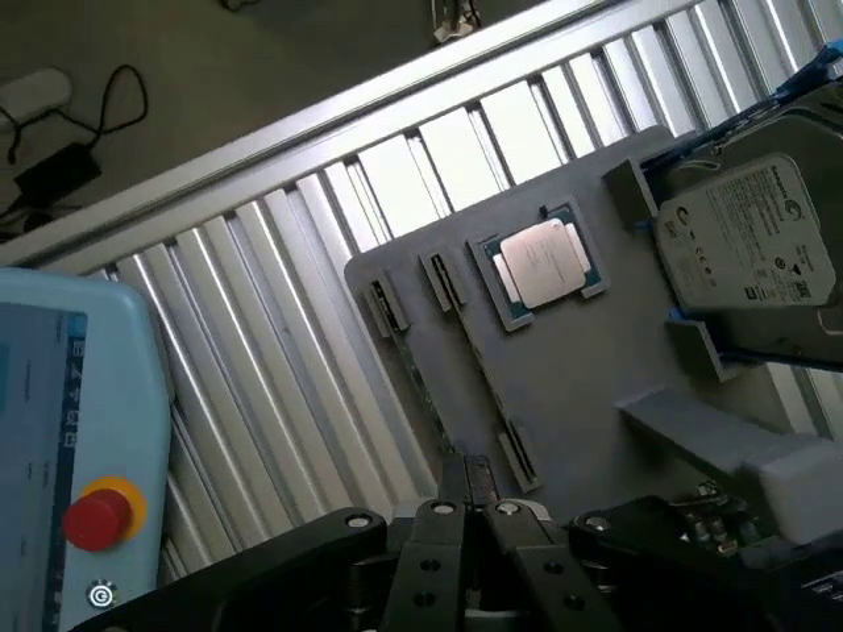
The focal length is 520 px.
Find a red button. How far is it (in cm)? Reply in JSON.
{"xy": [95, 523], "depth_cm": 26.5}
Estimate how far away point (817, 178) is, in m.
0.17
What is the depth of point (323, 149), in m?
0.31
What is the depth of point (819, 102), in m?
0.16
